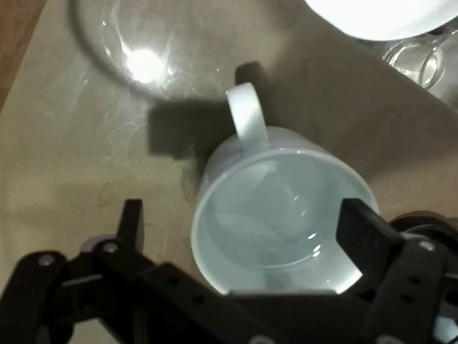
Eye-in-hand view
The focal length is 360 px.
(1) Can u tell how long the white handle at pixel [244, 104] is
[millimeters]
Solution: 33 mm
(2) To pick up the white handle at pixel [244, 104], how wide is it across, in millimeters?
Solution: 13 mm
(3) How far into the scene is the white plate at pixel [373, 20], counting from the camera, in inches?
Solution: 11.9 in
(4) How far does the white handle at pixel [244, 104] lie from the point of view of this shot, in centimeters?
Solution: 16.7 cm
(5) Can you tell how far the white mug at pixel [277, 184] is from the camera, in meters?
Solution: 0.224 m
